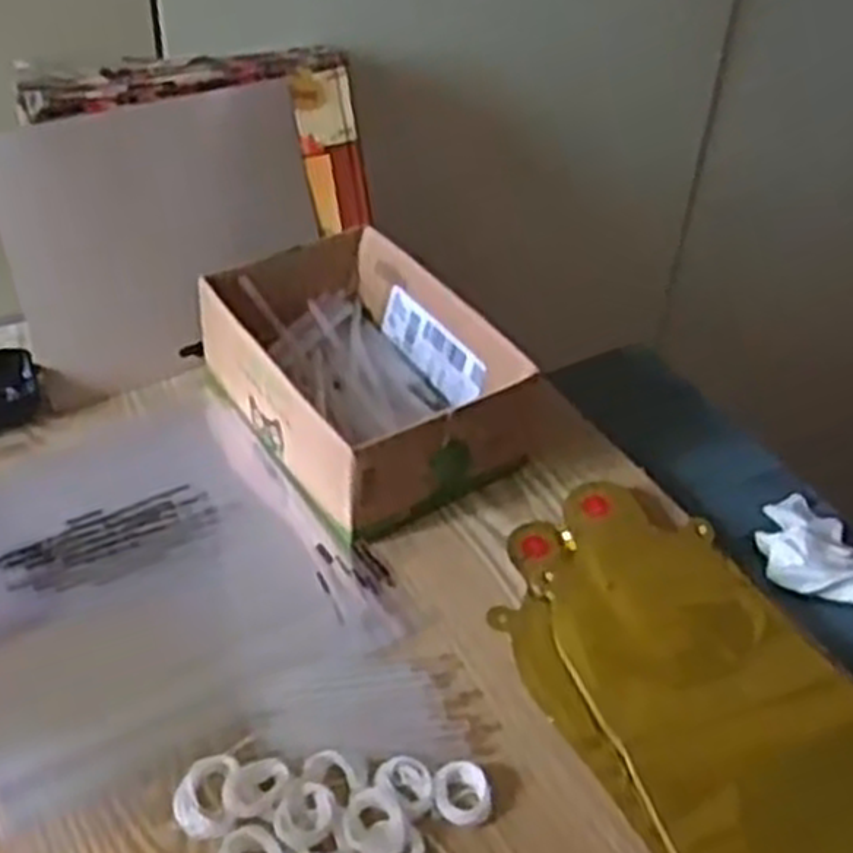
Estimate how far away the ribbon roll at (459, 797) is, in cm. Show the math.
Opposite edges: (463, 760), (463, 826)
Real size ≈ 2.9 cm
Apparent size = 826 - 760 = 66 px
Focal length ≈ 1110 px
Distance from the camera = focal length * real size / apparent size = 1110 * 2.9 / 66 = 48.8 cm
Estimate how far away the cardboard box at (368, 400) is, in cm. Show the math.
Opposite edges: (264, 258), (464, 494)
Real size ≈ 18.2 cm
Apparent size = sqrt((464 - 264)^2 + (494 - 258)^2) = 309 px
Distance from the camera = focal length * real size / apparent size = 1110 * 18.2 / 309 = 65.4 cm
